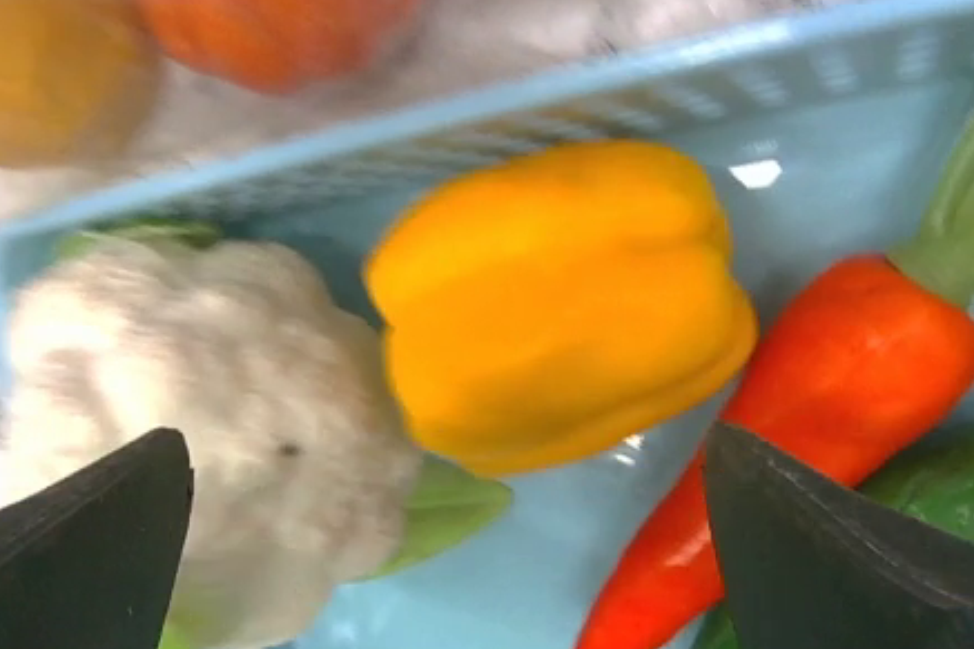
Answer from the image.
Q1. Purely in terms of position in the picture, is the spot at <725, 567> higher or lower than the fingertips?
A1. In the picture, the spot at <725, 567> appears lower than the fingertips.

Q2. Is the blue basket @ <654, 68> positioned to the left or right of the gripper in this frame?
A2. That's right.

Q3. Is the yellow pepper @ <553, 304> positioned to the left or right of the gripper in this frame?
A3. That's right.

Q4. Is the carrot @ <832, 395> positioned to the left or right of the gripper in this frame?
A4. That's right.

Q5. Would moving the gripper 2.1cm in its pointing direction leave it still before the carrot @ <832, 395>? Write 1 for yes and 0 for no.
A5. 1

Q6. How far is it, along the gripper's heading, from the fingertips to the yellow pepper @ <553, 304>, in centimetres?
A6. 4.3cm ahead.

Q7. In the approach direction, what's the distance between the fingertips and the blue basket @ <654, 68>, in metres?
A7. I'd say 0.054m.

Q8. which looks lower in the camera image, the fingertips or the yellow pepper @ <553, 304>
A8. In the camera image, the fingertips appear lower than the yellow pepper @ <553, 304>.

